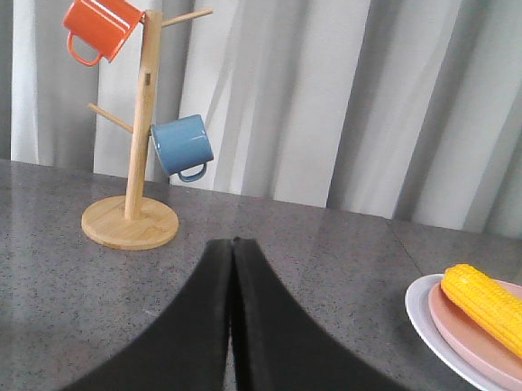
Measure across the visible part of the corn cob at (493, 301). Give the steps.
Real size ≈ 4.8 cm
Opposite edges: (476, 323), (504, 288)
Size in pixels = sqrt((504 - 476)^2 + (323 - 288)^2) = 45 px
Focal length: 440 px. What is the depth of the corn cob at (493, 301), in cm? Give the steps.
Depth = focal length * real size / size in pixels = 440 * 4.8 / 45 = 46.9 cm
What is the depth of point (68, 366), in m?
0.391
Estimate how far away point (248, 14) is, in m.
0.646
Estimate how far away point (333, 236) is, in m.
0.690
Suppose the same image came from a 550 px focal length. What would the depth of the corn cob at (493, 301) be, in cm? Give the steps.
Depth = focal length * real size / size in pixels = 550 * 4.8 / 45 = 58.7 cm
